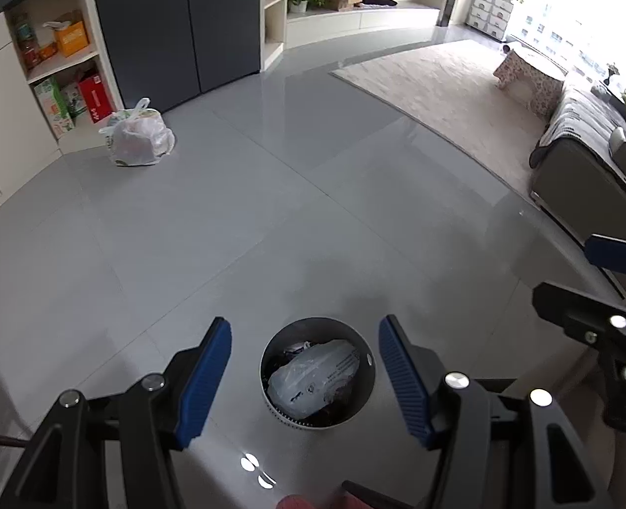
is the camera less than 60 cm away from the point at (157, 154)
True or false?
false
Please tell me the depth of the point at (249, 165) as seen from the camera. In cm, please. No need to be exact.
117
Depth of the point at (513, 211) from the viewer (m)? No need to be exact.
1.17
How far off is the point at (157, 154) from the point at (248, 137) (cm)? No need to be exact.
41
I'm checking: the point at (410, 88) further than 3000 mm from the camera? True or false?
false
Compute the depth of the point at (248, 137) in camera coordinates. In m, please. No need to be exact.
1.27
